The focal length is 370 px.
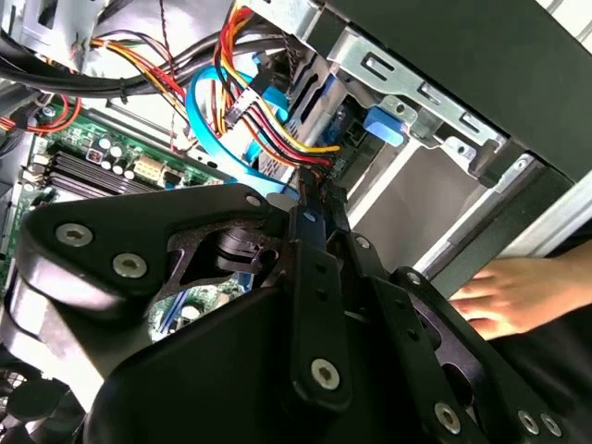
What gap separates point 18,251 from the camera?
0.214 feet

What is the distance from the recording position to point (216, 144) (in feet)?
0.477

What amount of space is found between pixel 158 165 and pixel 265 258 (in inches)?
8.55

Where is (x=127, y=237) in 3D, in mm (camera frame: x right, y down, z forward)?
(-34, 4, 74)

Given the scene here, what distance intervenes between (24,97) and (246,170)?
0.570ft

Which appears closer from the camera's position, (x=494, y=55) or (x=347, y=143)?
(x=494, y=55)

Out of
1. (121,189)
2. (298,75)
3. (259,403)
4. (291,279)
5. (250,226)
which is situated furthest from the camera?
(121,189)

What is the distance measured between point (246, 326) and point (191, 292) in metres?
0.331

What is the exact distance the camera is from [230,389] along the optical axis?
0.201 ft

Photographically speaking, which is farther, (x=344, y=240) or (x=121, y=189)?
(x=121, y=189)

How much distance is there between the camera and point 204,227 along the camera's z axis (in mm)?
93

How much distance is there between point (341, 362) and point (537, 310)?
43.1 cm

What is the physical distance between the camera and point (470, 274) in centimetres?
18.1

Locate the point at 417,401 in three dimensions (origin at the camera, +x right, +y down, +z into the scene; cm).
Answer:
(2.2, 3.3, 6.6)

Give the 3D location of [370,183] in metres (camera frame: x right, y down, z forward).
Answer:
(0.036, -0.017, 0.174)

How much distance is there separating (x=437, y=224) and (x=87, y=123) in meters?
0.260

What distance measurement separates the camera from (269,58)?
0.255 meters

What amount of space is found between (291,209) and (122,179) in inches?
8.87

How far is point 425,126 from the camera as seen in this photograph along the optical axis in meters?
0.158

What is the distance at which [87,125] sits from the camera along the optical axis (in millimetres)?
277

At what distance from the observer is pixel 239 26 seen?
0.493 feet

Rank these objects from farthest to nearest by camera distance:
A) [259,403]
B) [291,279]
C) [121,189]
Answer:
[121,189], [291,279], [259,403]

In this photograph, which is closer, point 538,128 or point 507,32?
point 507,32
